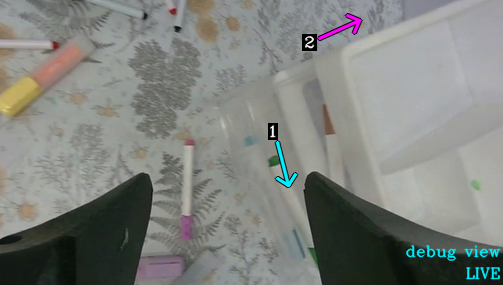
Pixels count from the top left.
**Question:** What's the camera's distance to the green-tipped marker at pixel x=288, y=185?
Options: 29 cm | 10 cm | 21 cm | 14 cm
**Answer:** 29 cm

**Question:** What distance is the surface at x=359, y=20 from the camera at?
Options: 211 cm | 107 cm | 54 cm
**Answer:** 54 cm

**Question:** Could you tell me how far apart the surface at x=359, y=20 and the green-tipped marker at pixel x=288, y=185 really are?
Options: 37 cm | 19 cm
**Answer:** 37 cm

